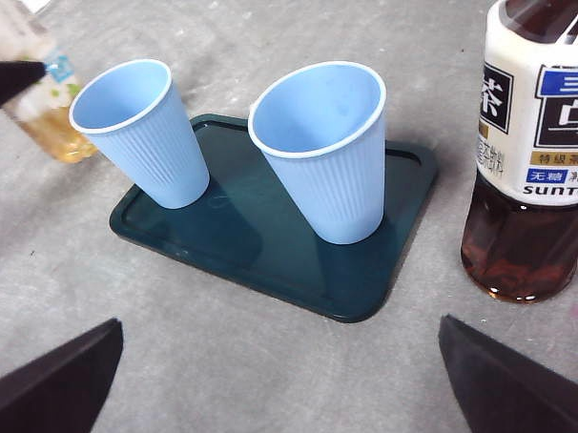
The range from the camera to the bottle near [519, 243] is 215 mm.
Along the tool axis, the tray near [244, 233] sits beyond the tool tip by 218 mm.
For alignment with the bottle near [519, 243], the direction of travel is right.
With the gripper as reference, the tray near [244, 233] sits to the left.
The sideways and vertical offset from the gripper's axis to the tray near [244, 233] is 29 mm to the left and 58 mm down.
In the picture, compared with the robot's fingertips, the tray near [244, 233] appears higher.
